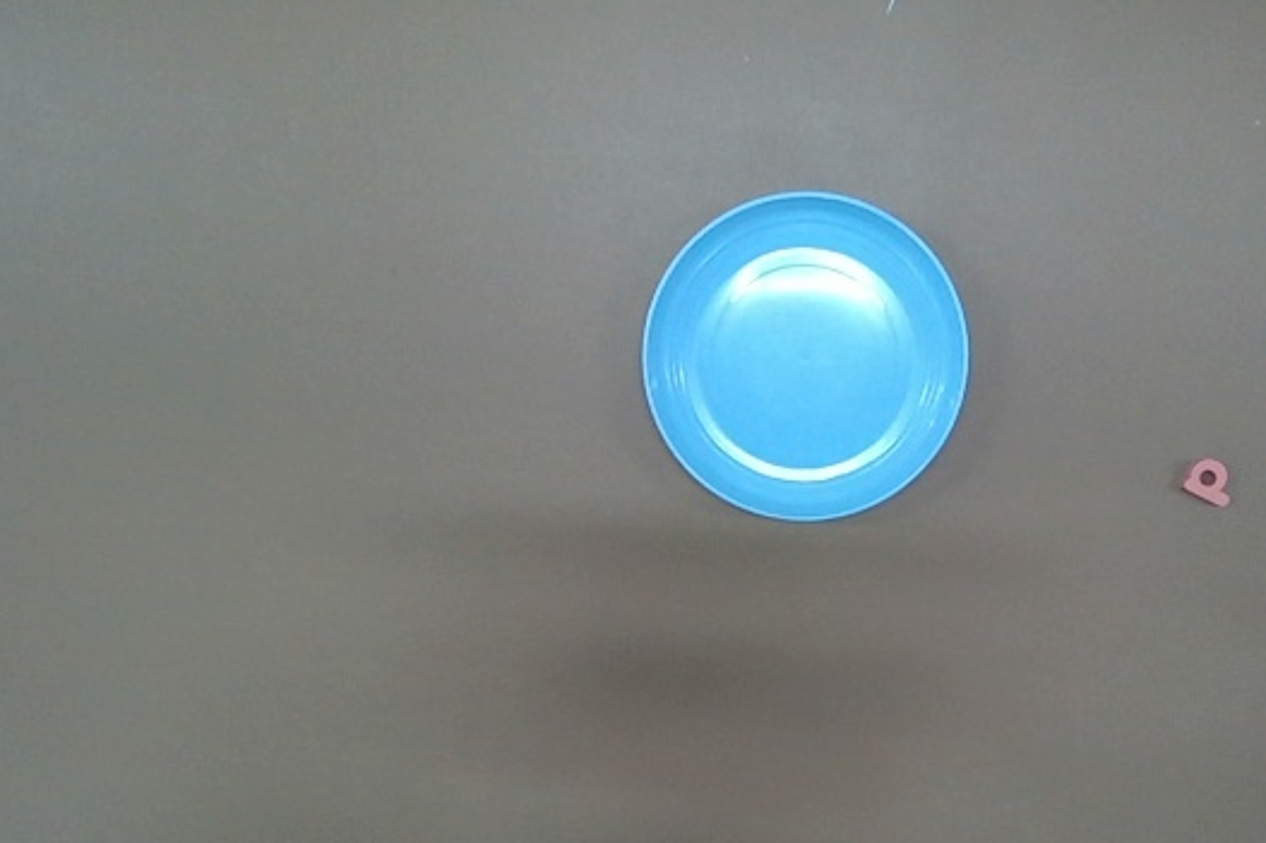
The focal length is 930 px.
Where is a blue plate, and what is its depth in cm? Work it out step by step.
Position in the image: (805, 347)
Edge pixels: (805, 193), (805, 519)
Size in the image = 519 - 193 = 326 px
True size ≈ 19.7 cm
Depth = focal length · true size / size in the image = 930 · 19.7 / 326 = 56.2 cm
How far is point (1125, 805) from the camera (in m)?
0.653
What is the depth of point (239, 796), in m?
0.647
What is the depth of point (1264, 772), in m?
0.650
